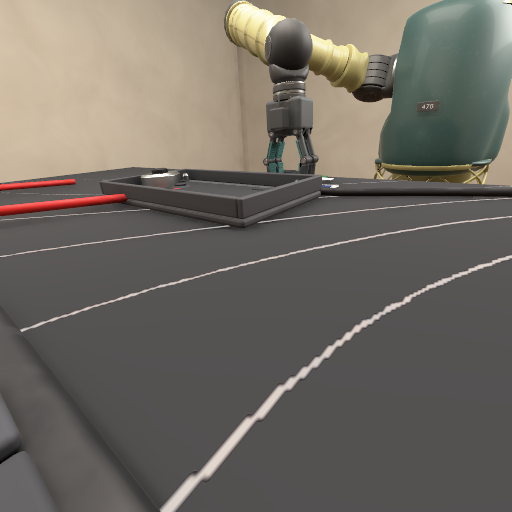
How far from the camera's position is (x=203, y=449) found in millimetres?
110

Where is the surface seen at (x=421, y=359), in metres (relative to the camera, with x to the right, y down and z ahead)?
(0.088, 0.055, 0.148)

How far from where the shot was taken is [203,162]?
2.964m

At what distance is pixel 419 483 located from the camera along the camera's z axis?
0.096 meters

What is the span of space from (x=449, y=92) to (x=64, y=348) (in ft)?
3.626

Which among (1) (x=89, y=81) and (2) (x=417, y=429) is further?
(1) (x=89, y=81)

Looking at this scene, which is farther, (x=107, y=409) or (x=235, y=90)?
(x=235, y=90)

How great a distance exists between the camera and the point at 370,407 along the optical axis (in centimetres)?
12.4

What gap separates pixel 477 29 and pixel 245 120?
2749 mm

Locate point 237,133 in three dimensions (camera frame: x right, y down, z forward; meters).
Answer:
(-0.219, -1.448, 3.265)

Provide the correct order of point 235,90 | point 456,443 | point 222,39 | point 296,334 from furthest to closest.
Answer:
point 235,90 > point 222,39 > point 296,334 > point 456,443

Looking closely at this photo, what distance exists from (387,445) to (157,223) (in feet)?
1.266

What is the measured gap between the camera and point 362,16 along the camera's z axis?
221.9 cm

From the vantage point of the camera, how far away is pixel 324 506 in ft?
0.301

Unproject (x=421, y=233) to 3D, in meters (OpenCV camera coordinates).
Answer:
(0.194, -0.026, 0.323)

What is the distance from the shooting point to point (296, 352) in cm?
15.7

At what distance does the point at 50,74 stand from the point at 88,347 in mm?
2427

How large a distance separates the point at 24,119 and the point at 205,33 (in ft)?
6.024

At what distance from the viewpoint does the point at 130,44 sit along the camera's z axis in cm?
216.2

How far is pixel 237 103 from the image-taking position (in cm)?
316.5

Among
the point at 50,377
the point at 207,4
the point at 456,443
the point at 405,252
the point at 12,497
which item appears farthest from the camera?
the point at 207,4

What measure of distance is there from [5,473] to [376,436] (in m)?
0.127

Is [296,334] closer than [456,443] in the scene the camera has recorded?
No
